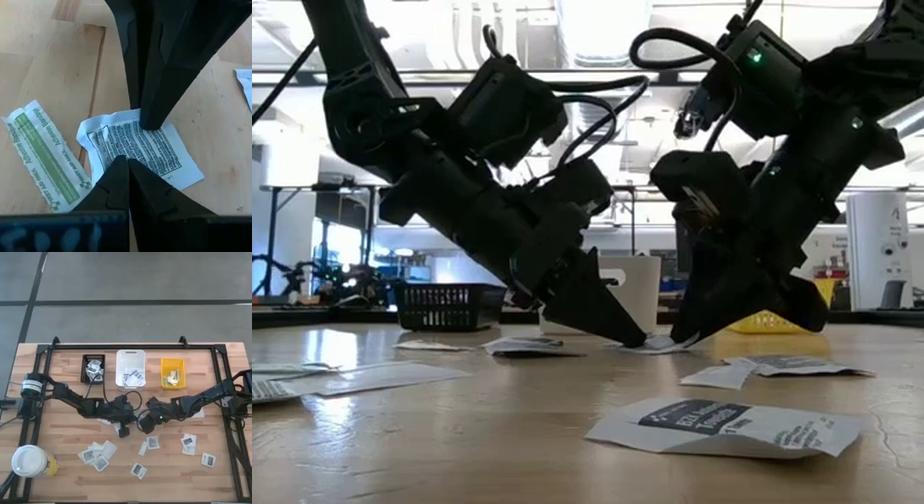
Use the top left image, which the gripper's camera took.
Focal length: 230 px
[request] Does the end effector have to travel left to line up with the green-striped bandage strip at (45, 162)? Return a boolean.
[reply] true
[request] how far up or down should you move the gripper, in its own frame, to line up on the white square packet at (143, 145)? Reply in plain English.
[reply] The up/down offset of the white square packet at (143, 145) from the tool axis, in the gripper's frame, is 0.6 cm up.
[request] how far till the fingertips are even with the white square packet at (143, 145)
Reply in plain English.
[reply] Counting only the direction the gripper points, the white square packet at (143, 145) is ahead of the jaw tips by 1.2 cm.
[request] Lateral offset, tool tip to the white square packet at (143, 145)? Reply in plain English.
[reply] Centering the tool tip on the white square packet at (143, 145) calls for a sideways translation of 0.8 cm right.
